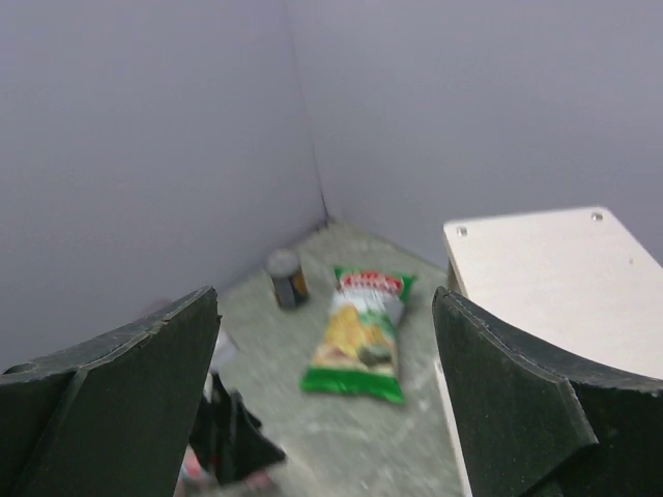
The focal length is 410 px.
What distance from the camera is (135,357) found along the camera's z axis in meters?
0.089

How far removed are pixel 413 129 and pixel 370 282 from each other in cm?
30.2

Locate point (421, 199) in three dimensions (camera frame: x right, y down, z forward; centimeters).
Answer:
(17.2, -9.9, 85.9)

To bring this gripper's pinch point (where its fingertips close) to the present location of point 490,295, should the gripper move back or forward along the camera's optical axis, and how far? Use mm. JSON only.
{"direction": "forward", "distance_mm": 257}

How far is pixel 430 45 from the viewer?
25.56 inches

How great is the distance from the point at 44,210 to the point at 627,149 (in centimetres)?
86.5

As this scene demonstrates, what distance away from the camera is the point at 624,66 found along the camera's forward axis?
1.597 ft

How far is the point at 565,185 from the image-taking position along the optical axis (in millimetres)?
618

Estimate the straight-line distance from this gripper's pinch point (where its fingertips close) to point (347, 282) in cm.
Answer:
67.0

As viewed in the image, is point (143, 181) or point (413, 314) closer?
point (143, 181)

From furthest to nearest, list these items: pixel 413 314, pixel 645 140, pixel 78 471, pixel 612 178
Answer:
pixel 413 314 > pixel 612 178 > pixel 645 140 > pixel 78 471

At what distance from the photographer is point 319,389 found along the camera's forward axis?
736 millimetres

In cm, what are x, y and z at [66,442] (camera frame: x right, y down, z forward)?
(-4.6, 3.3, 6.7)

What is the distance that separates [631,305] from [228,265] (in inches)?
31.24

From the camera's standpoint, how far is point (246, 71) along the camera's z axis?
0.807m

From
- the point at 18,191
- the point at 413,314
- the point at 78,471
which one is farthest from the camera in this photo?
the point at 413,314

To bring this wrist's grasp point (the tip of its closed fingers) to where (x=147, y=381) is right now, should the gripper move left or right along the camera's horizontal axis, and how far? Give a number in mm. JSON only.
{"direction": "left", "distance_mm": 40}

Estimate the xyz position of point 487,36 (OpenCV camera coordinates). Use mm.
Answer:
(213, -302, 582)

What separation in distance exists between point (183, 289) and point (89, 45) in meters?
0.496

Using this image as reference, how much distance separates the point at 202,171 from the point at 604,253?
0.701m

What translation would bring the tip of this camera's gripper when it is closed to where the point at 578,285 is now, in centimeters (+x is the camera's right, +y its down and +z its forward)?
(24.4, 2.0, 25.5)

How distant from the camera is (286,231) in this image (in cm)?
105.9

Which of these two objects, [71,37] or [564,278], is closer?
[564,278]

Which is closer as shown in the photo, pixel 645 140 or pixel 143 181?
pixel 645 140

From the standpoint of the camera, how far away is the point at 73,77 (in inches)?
24.05

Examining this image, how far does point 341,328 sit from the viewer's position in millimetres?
739

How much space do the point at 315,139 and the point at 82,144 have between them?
0.502 m
